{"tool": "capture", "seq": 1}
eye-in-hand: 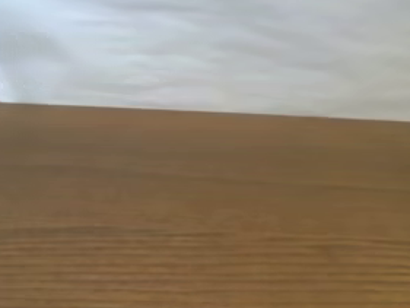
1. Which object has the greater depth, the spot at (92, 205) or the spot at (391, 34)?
The spot at (391, 34)
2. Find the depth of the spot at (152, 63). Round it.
62 cm
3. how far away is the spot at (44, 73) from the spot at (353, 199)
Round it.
41 cm
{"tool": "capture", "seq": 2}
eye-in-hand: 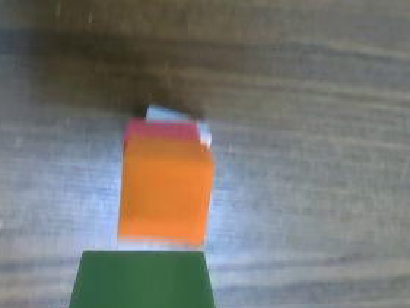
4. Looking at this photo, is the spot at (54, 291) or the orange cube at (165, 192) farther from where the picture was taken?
The spot at (54, 291)
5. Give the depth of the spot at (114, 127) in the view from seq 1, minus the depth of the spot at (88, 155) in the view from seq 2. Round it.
38 cm
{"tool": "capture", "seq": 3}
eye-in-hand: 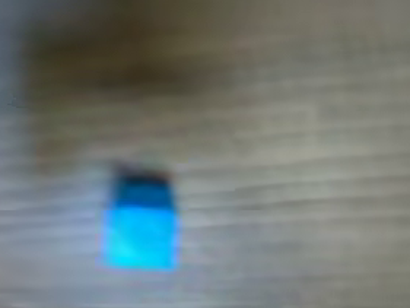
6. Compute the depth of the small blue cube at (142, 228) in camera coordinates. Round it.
18 cm
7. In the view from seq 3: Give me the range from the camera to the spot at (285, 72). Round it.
19 cm
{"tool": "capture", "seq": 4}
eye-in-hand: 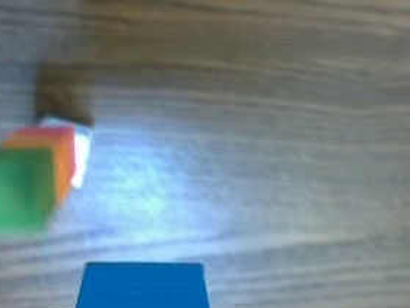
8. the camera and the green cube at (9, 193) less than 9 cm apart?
No
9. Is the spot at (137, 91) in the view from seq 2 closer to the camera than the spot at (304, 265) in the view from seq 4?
Yes
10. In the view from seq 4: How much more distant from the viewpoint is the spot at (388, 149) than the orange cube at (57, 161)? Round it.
9 cm
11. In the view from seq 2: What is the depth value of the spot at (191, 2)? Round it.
20 cm
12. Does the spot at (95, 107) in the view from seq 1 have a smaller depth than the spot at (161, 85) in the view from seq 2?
No
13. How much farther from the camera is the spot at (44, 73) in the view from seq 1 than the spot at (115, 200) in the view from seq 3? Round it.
44 cm
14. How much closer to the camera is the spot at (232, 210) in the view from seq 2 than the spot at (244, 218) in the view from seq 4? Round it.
5 cm
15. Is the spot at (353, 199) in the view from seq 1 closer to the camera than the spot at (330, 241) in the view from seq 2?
No
